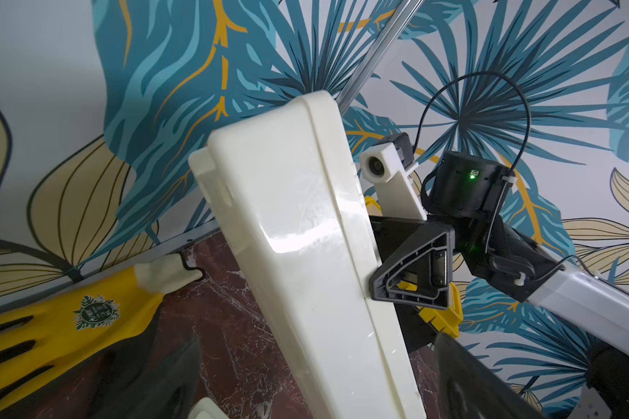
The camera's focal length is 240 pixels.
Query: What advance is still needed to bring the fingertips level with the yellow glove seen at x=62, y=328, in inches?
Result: 4.2
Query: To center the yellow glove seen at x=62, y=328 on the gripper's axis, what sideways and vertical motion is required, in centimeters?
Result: left 26.9 and down 13.0
